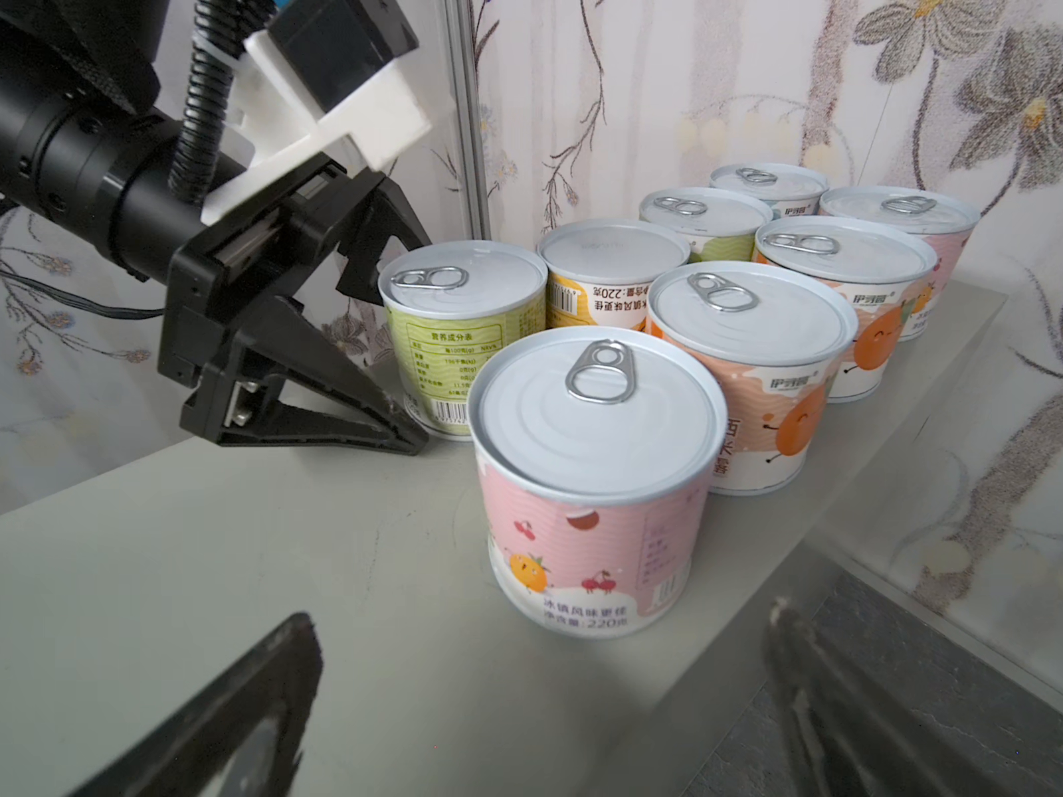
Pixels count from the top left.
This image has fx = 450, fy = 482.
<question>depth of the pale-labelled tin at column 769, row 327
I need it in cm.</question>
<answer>16.7 centimeters</answer>
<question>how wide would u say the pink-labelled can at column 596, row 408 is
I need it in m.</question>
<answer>0.062 meters</answer>
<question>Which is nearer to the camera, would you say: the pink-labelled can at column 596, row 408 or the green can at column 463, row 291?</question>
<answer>the pink-labelled can</answer>
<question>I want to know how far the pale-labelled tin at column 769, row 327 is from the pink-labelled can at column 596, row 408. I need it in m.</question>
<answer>0.079 meters</answer>
